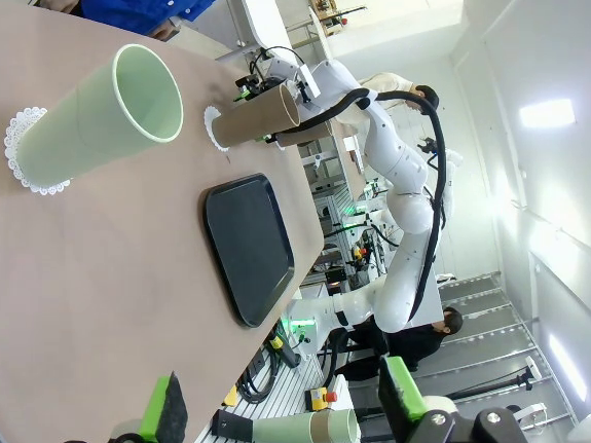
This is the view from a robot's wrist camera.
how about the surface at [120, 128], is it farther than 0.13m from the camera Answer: Yes.
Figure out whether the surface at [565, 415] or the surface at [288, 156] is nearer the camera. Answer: The surface at [288, 156].
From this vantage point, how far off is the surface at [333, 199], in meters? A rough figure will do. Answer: 2.7m.
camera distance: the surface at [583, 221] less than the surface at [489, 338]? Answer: Yes.
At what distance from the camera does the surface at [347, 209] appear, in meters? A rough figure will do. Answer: 2.9m.
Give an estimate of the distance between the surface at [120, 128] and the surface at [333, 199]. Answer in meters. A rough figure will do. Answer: 2.5m.
